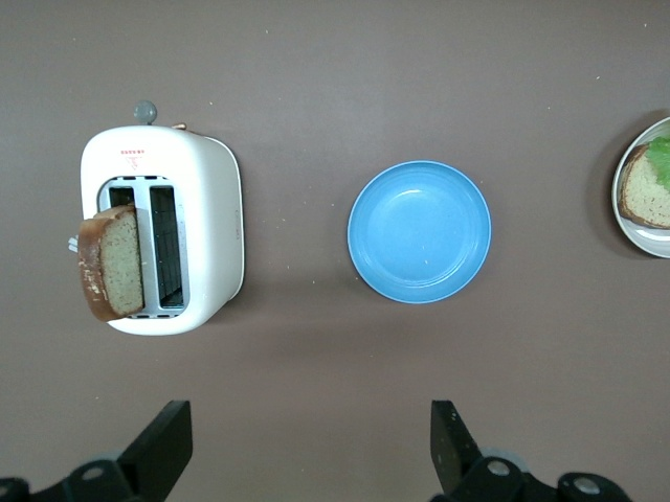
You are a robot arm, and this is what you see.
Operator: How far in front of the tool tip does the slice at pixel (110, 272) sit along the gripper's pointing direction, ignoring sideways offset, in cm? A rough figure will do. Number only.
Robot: 21
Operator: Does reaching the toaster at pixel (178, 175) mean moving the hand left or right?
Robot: left
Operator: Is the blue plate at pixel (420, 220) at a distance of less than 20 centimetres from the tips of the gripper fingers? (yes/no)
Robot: No.
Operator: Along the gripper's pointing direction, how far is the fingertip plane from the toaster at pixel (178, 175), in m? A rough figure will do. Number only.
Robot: 0.26
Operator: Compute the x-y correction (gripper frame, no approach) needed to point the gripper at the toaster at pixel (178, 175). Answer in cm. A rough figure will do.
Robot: left: 15 / up: 12
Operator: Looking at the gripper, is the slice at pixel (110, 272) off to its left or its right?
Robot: left
